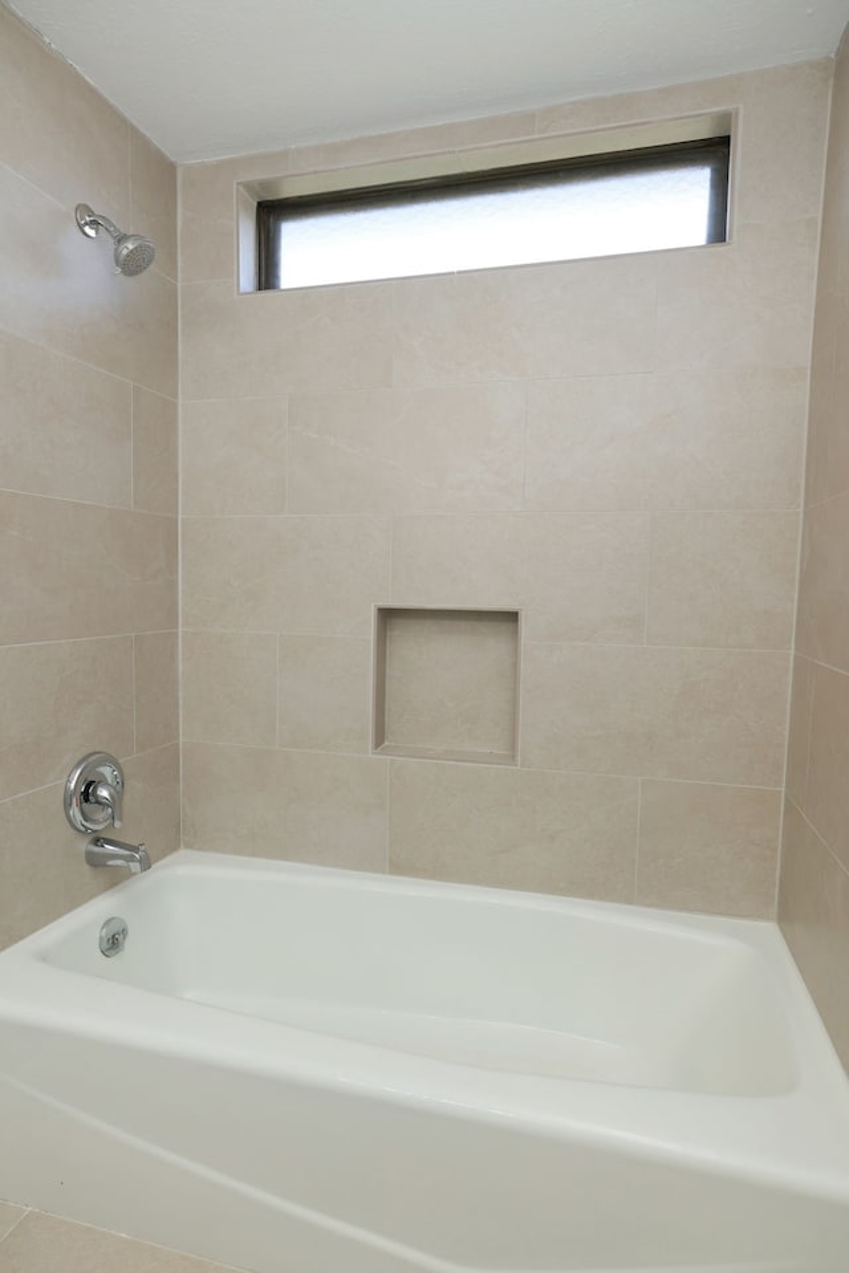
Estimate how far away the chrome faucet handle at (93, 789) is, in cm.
170.8
